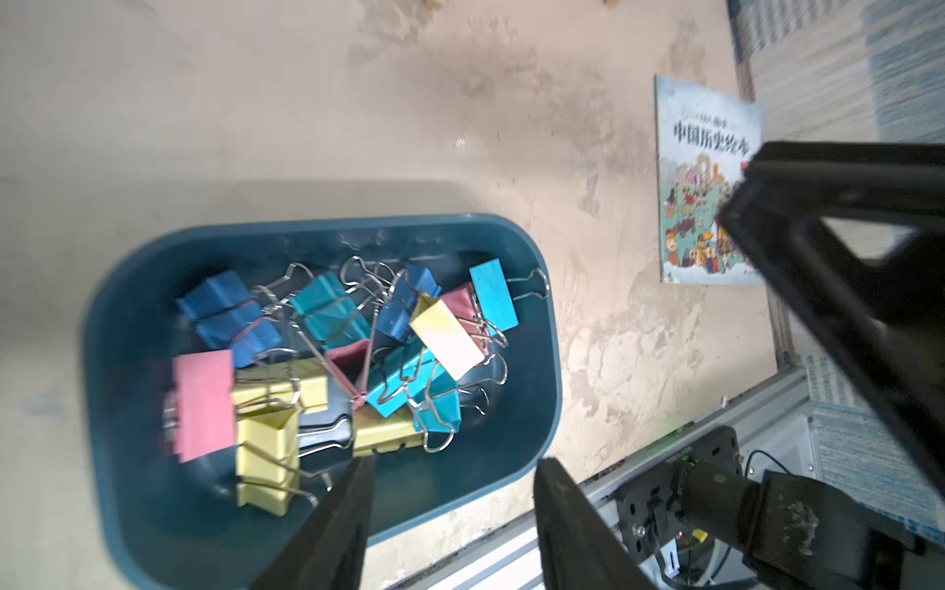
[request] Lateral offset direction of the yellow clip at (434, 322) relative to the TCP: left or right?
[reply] left
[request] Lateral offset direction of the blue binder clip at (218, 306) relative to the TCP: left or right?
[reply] left
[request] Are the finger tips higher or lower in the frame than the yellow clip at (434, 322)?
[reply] lower
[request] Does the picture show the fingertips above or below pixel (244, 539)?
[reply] above
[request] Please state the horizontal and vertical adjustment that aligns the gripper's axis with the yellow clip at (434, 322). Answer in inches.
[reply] left 0.6 inches and down 1.0 inches
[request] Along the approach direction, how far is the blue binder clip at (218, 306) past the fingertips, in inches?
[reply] 3.8 inches
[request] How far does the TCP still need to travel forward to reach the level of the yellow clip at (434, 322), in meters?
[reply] 0.114 meters
